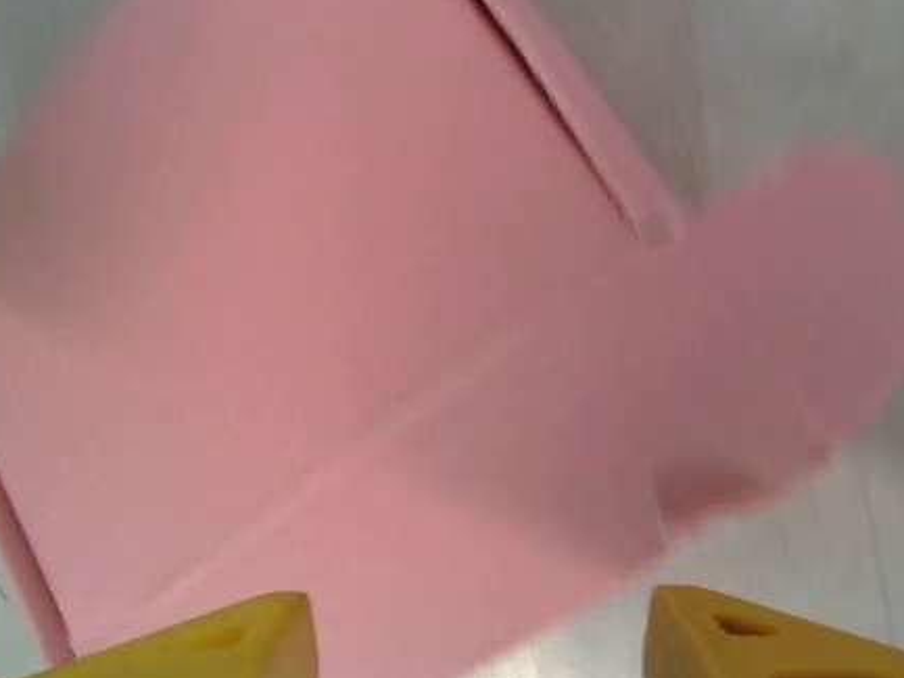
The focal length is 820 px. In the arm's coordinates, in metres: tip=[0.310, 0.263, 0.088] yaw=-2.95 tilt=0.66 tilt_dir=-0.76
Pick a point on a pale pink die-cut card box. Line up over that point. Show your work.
Pale pink die-cut card box: at (322, 301)
Spot straight below the gripper: (566, 571)
Gap right in the picture ≈ -0.041 m
Gap up in the picture ≈ 0.043 m
Picture right, in the arm's axes = (cos(yaw), sin(yaw)) = (cos(-2.95), sin(-2.95)) = (-0.982, -0.190)
Picture up, in the arm's axes = (-sin(yaw), cos(yaw)) = (0.190, -0.982)
Move = gap right × picture right + gap up × picture up = -0.041 × (-0.982, -0.190) + 0.043 × (0.190, -0.982) = (0.048, -0.034) m
Goal = tip + move = (0.310, 0.263) + (0.048, -0.034) = (0.358, 0.229) m
Length of the move = √(0.048² + (-0.034)²) = 0.059 m
Lined up before the move (within 0.02 m)? 0.059 ≥ 0.02, so no
